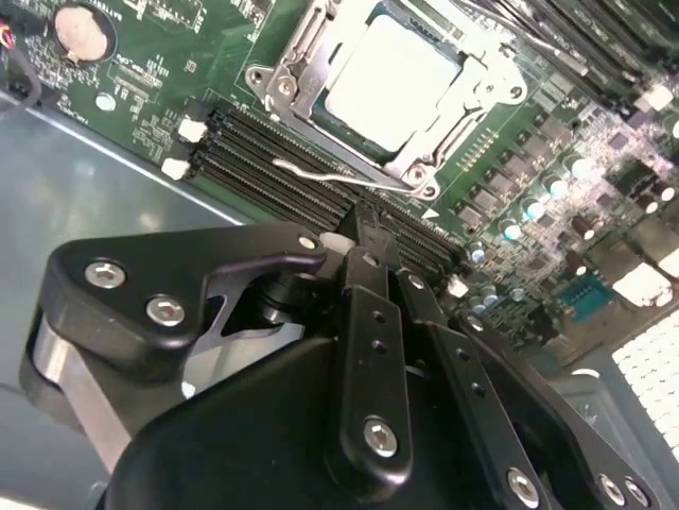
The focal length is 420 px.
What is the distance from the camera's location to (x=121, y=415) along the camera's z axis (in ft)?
0.203

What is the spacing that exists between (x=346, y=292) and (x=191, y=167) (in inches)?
4.82

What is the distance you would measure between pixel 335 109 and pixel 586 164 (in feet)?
0.369

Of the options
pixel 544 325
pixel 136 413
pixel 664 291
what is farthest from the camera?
pixel 544 325

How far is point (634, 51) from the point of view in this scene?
0.162 metres

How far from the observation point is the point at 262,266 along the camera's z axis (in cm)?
9.5

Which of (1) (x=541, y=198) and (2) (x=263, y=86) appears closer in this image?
(2) (x=263, y=86)

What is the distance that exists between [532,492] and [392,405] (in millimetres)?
24

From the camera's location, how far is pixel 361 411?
0.214ft

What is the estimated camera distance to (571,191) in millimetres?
200

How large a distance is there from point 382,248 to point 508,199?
10.2 centimetres

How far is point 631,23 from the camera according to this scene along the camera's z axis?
0.157 metres

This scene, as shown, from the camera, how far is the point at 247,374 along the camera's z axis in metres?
0.072

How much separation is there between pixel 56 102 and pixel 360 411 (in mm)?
199

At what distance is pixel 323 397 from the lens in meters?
0.073

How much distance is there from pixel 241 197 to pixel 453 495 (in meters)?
0.169

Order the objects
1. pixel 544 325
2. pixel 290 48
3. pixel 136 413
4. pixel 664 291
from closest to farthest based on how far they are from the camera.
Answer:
pixel 136 413, pixel 290 48, pixel 664 291, pixel 544 325

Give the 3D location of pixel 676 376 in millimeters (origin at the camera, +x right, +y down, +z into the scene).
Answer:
(146, 53, 179)

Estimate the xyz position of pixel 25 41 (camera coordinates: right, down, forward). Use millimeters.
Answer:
(-129, -87, 173)

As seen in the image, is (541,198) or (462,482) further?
(541,198)

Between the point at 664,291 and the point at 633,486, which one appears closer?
the point at 633,486

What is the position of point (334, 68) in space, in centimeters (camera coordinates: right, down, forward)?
(-0.1, -7.3, 16.7)

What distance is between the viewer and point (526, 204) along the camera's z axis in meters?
0.199
